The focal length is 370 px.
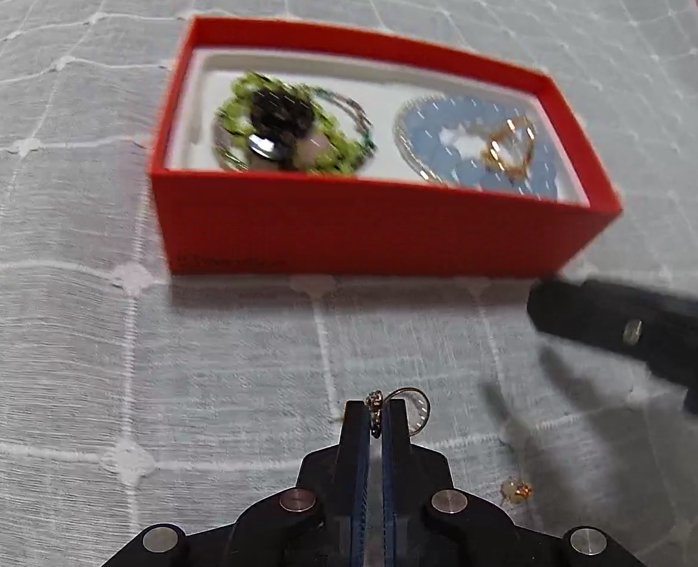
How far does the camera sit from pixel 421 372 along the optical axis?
160 millimetres

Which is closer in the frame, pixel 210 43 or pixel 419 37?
pixel 210 43

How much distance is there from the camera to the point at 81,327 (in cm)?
13.7

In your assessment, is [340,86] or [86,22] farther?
[86,22]

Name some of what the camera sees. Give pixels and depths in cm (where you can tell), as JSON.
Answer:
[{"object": "small ring", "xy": [377, 411]}, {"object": "bedspread", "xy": [83, 368], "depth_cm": 13.0}]

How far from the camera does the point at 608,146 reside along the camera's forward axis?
0.280 m

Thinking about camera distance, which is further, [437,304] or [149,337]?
[437,304]

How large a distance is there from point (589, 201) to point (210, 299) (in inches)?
6.46

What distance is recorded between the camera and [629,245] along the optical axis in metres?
0.225

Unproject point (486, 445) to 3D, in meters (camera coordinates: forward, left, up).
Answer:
(0.149, -0.050, -0.061)

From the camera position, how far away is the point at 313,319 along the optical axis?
16.2 cm

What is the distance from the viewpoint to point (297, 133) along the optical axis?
0.140 metres

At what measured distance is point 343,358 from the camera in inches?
6.15

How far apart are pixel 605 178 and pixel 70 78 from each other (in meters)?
0.285

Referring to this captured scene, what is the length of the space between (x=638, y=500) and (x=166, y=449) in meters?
0.191

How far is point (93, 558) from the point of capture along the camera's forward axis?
0.100 metres

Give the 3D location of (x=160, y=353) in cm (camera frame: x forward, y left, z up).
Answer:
(14.1, 6.6, -2.4)

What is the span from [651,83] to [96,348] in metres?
0.572
